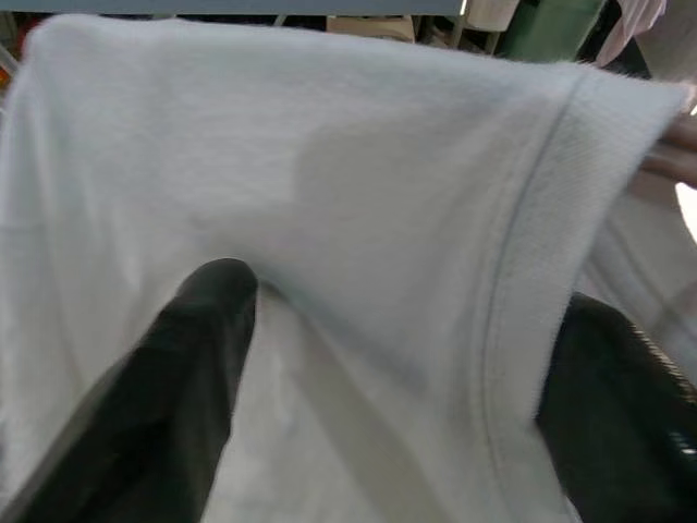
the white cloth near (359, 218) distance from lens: 8.4 cm
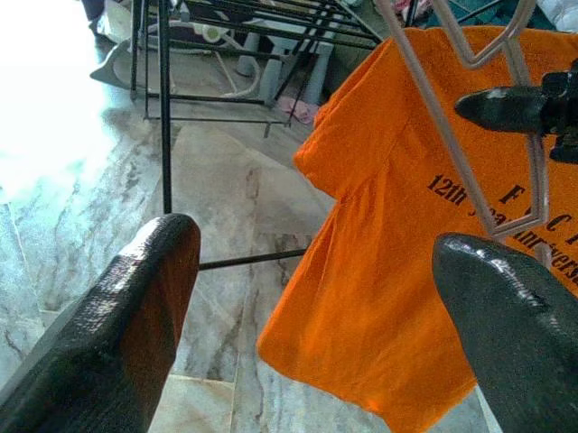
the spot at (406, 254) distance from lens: 46.4 cm
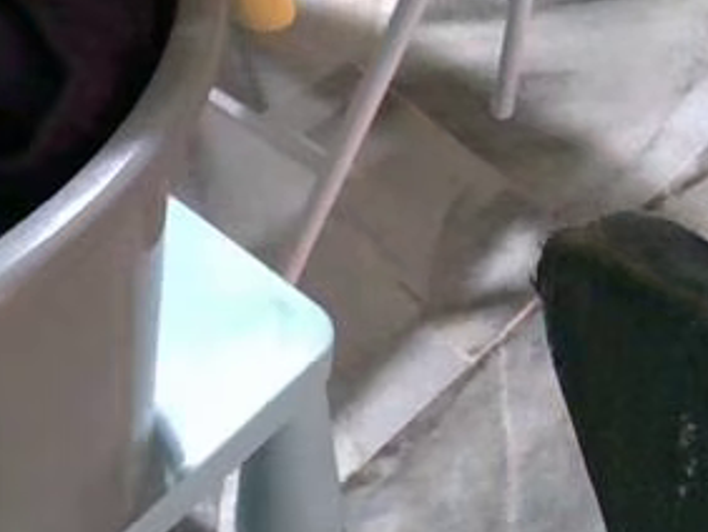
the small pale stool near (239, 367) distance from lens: 59.1 cm
